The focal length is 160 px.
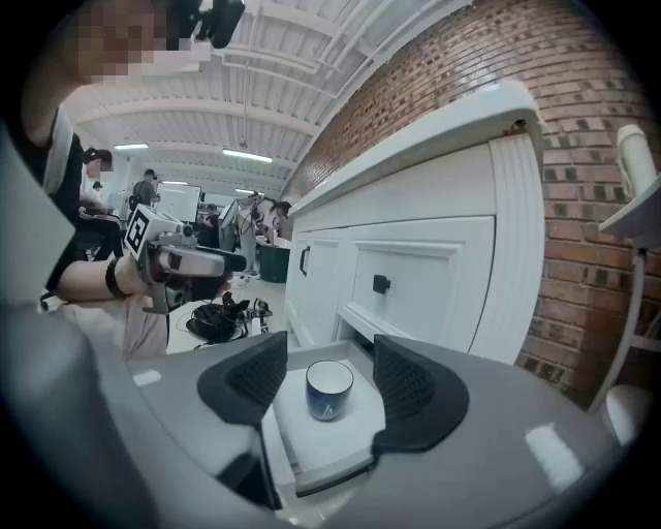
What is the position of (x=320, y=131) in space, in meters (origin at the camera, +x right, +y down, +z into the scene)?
(-0.183, -2.313, 2.340)

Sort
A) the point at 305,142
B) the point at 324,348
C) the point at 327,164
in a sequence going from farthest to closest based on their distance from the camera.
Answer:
the point at 305,142, the point at 327,164, the point at 324,348

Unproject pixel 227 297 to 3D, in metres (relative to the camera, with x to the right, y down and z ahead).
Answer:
(-0.689, 0.249, 0.916)

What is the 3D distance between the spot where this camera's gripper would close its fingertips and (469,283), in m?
0.17

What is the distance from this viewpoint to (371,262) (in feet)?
0.98

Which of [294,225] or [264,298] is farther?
[264,298]

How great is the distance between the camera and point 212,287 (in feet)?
0.69

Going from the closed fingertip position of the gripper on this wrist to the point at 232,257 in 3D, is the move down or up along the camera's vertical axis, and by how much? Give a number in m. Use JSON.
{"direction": "up", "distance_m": 0.056}

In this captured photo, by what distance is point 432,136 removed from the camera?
14.6 centimetres

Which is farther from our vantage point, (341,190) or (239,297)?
(239,297)

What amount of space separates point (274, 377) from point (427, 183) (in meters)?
0.28

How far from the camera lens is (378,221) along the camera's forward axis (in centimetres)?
28.7

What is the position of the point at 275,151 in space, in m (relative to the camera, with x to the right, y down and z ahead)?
(-1.338, -2.616, 3.190)

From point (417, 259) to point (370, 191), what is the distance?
0.19 metres

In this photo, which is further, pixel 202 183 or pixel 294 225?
pixel 202 183

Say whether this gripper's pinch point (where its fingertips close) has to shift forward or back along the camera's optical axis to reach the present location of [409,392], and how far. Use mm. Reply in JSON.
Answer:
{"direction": "back", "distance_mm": 47}

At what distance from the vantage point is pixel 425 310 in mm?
189

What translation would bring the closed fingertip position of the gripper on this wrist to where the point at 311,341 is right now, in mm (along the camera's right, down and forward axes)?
(-64, 243, 418)

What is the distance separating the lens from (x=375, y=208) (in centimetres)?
29.7

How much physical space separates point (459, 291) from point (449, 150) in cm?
18.5

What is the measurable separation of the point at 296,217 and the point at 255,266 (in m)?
1.86

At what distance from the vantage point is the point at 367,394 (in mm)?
267

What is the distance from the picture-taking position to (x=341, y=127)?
5.232 feet

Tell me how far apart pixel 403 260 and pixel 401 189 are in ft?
0.40

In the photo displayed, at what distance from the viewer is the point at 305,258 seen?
67.3cm

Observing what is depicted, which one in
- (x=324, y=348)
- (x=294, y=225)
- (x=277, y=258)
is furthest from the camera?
(x=277, y=258)

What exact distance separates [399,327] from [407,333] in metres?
0.02
